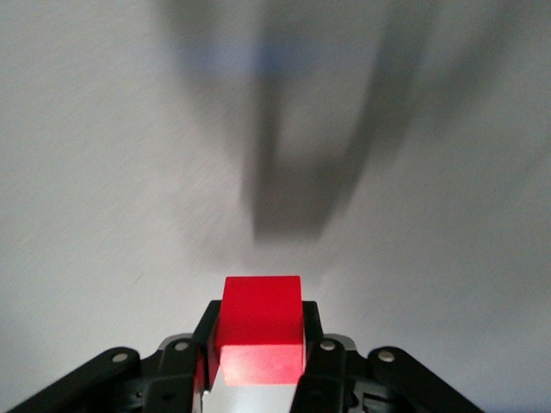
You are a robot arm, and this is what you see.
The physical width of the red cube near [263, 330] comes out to 3 centimetres.
